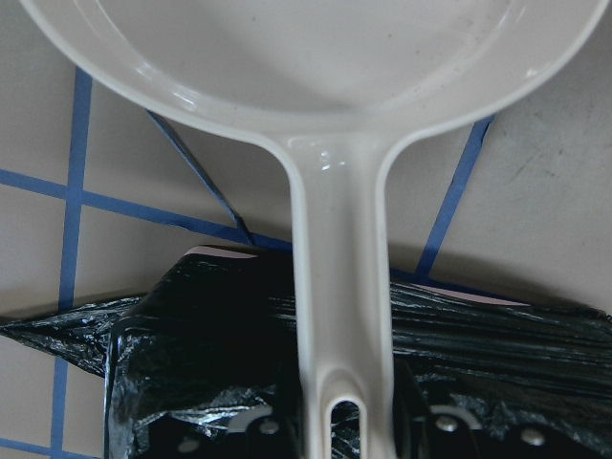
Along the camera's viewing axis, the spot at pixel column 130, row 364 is 18.9 centimetres out.
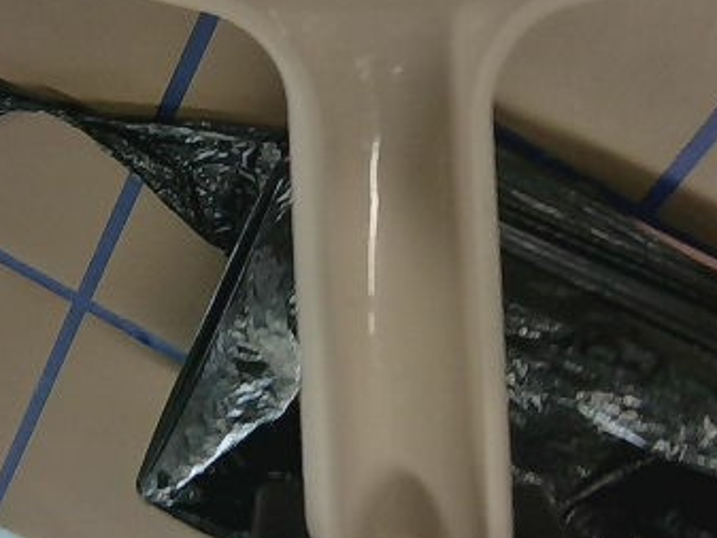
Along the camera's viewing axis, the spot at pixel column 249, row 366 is 45.1 centimetres out.
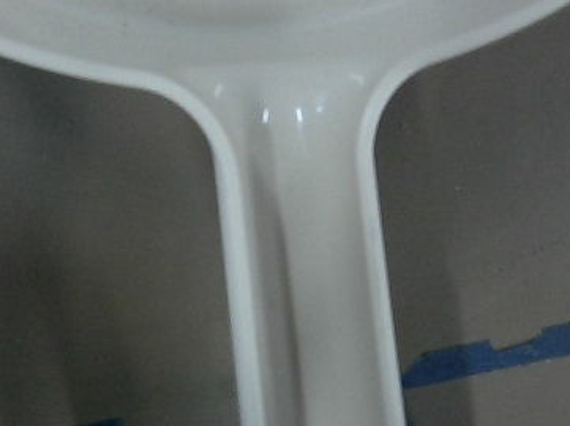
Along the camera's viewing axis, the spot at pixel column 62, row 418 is 20.8 centimetres out.
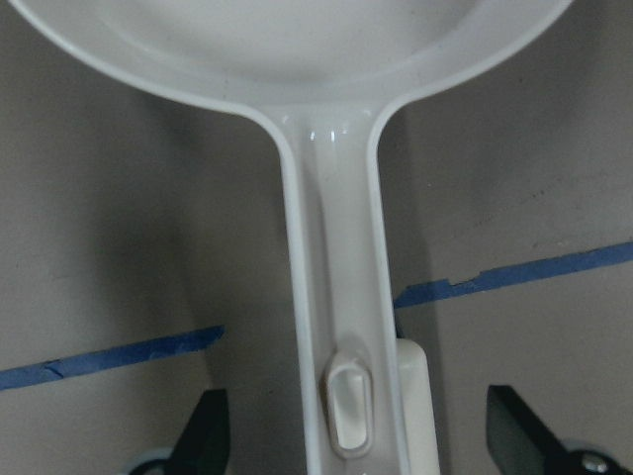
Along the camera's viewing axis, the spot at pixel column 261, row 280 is 21.5 centimetres out.
